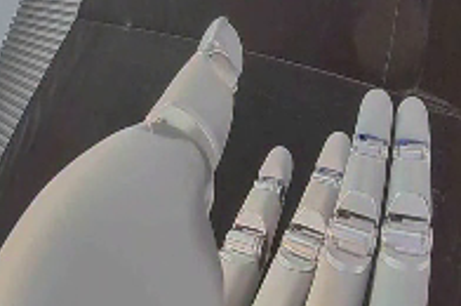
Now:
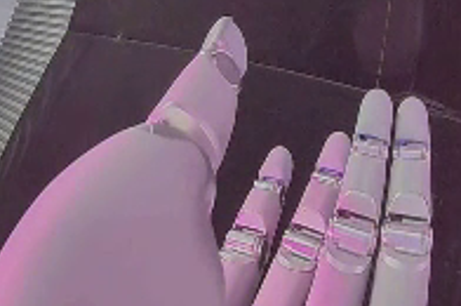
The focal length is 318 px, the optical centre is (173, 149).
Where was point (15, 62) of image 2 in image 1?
[23, 48]
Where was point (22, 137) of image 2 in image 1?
[31, 123]
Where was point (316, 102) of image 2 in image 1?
[320, 97]
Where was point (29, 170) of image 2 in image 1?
[37, 155]
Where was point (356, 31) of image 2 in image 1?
[363, 27]
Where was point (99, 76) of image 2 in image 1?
[108, 64]
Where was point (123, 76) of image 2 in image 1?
[132, 64]
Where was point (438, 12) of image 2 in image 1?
[445, 12]
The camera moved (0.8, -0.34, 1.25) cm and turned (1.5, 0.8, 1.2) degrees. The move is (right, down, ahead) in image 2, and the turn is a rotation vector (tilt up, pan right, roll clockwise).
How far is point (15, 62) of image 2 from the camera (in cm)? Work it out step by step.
Match in image 1: (23, 48)
Lens distortion: too large to triangulate
Depth ≈ 128.0 cm
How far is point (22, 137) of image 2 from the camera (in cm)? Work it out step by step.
Match in image 1: (31, 123)
Lens distortion: too large to triangulate
Depth ≈ 104.4 cm
